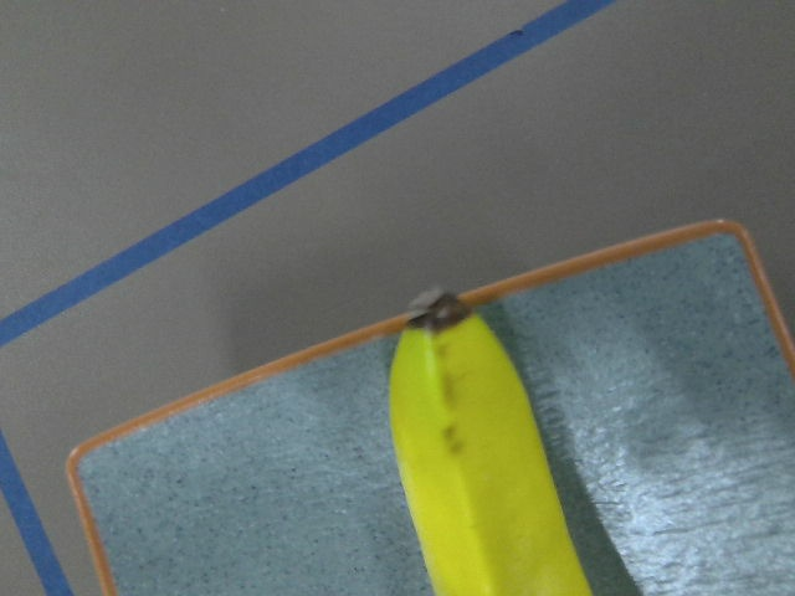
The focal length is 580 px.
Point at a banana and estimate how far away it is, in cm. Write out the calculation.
Pixel: (478, 487)
Opposite edges: (402, 479), (538, 435)
Size in pixels = √((538 - 402)² + (479 - 435)²) = 143 px
Actual size ≈ 3.9 cm
Depth = focal length × actual size / size in pixels = 580 × 3.9 / 143 = 15.8 cm
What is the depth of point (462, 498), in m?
0.147
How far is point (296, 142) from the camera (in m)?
0.244
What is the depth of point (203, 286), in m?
0.242
